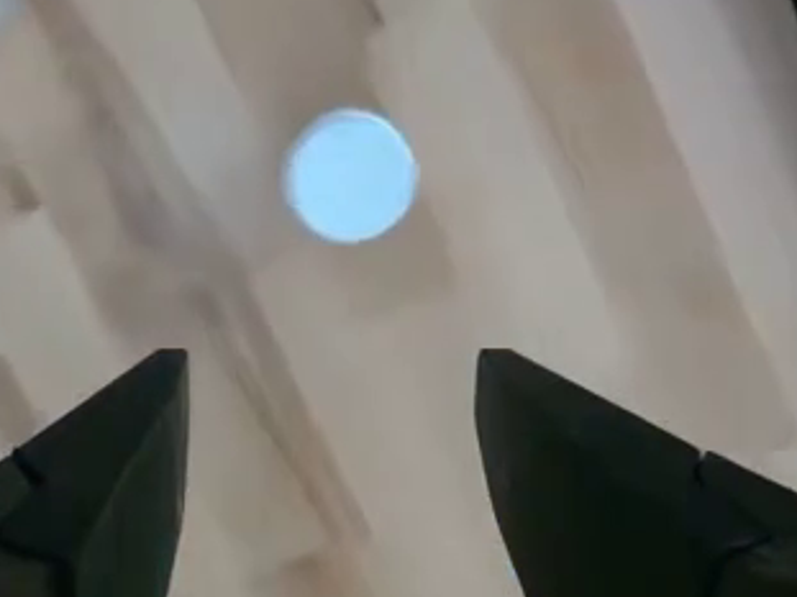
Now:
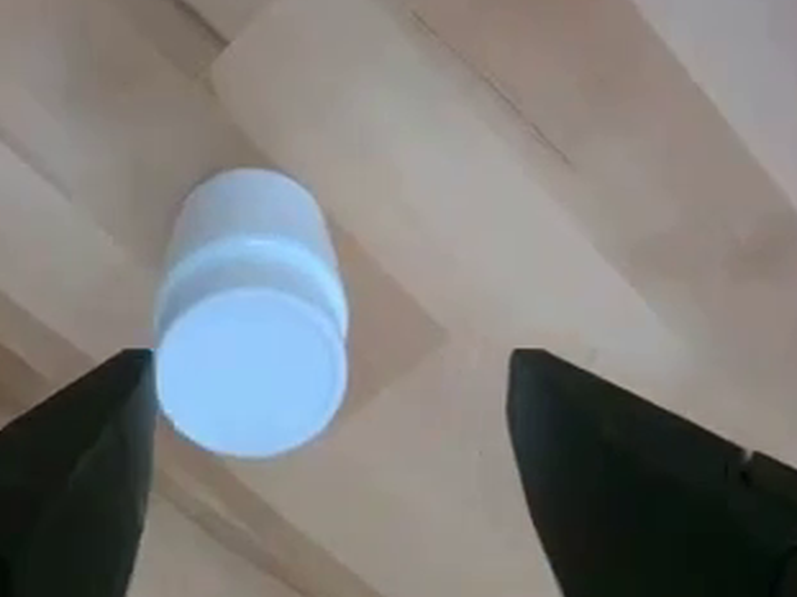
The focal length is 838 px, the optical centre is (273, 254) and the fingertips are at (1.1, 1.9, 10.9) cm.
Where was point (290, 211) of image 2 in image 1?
[383, 139]
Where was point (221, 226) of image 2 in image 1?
[334, 136]
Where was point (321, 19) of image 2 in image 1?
[450, 31]
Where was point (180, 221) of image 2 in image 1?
[313, 126]
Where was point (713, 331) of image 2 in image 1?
[654, 350]
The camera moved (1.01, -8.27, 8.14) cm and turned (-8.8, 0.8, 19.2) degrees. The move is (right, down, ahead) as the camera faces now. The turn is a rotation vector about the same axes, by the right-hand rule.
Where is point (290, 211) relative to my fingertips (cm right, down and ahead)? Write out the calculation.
Same point in image 1: (383, 139)
Lens distortion: small
Corrected for the turn = (383, 139) rotated by (8.8, -0.8, -19.2) degrees = (308, -23)
Disparity in y = -23 − 211 = -234 px
Pixels from centre = -23 − 254 = -277 px
Depth = (focal length × move down − pixels from centre × move ahead) ÷ disparity = (838 × (-8.27) − (-277) × 8.14) ÷ (-234) = (-6930.26 − (-2254.78)) ÷ (-234) = -4675.48 ÷ (-234) = 20.0 cm
Right of the camera = (x − centre x) × depth ÷ focal length = (290 − 273) × 20.0 ÷ 838 = 0.4 cm
Down from the camera = (y − centre y) × depth ÷ focal length = (211 − 254) × 20.0 ÷ 838 = -1.0 cm
Offset = (right, down, depth) − fingertips = (0.4, -1.0, 20.0) − (1.1, 1.9, 10.9) = (-0.7, -2.9, 9.1) cm
If I closed now, would that point be between the fingertips? no
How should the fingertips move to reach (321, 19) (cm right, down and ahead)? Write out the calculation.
Same point in image 1: (450, 31)
Lens distortion: small
Corrected for the turn = (450, 31) rotated by (8.8, -0.8, -19.2) degrees = (338, -159)
Disparity in y = -159 − 19 = -178 px
Pixels from centre = -159 − 254 = -413 px
Depth = (focal length × move down − pixels from centre × move ahead) ÷ disparity = (838 × (-8.27) − (-413) × 8.14) ÷ (-178) = (-6930.26 − (-3361.82)) ÷ (-178) = -3568.44 ÷ (-178) = 20.0 cm
Right of the camera = (x − centre x) × depth ÷ focal length = (321 − 273) × 20.0 ÷ 838 = 1.1 cm
Down from the camera = (y − centre y) × depth ÷ focal length = (19 − 254) × 20.0 ÷ 838 = -5.6 cm
Offset = (right, down, depth) − fingertips = (1.1, -5.6, 20.0) − (1.1, 1.9, 10.9) = (0.0, -7.5, 9.1) cm
If I closed now, would that point be between the fingertips? no
